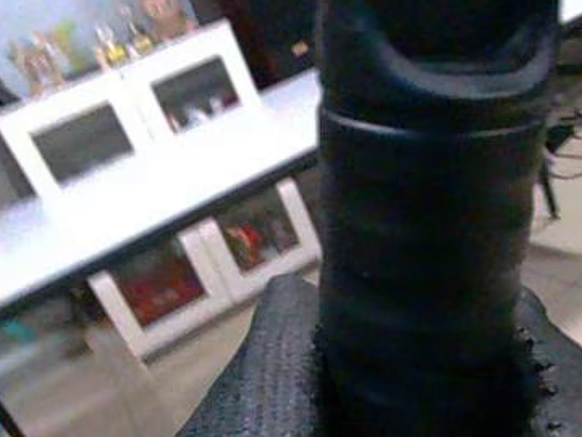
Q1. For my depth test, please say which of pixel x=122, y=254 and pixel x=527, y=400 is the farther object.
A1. pixel x=122, y=254

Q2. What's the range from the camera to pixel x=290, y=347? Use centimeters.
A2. about 7.3 cm

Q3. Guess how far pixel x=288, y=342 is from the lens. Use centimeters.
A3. about 7.4 cm

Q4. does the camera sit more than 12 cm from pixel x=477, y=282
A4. no

